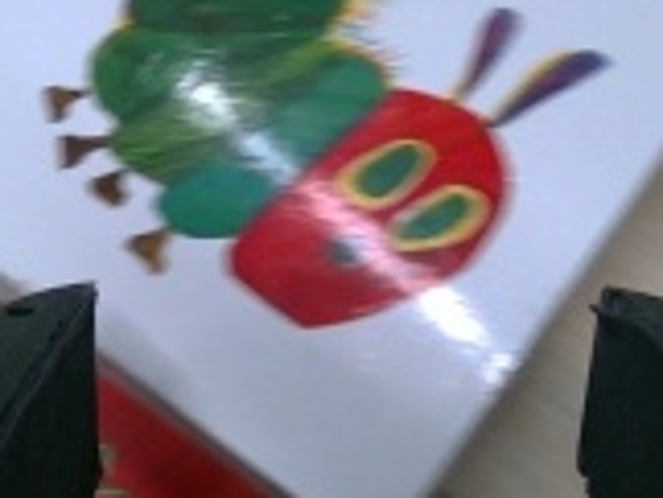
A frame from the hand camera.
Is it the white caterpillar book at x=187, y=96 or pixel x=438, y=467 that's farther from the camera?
white caterpillar book at x=187, y=96
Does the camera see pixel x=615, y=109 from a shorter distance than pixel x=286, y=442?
No.
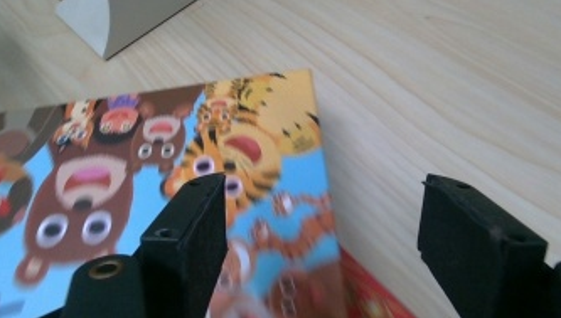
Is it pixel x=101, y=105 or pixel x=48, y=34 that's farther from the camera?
pixel x=48, y=34
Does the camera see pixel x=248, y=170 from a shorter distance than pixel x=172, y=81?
Yes.
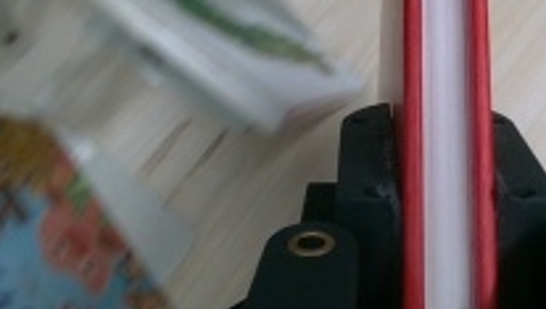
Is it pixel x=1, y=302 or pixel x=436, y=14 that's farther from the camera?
pixel x=1, y=302
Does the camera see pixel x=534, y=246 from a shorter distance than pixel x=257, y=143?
Yes.
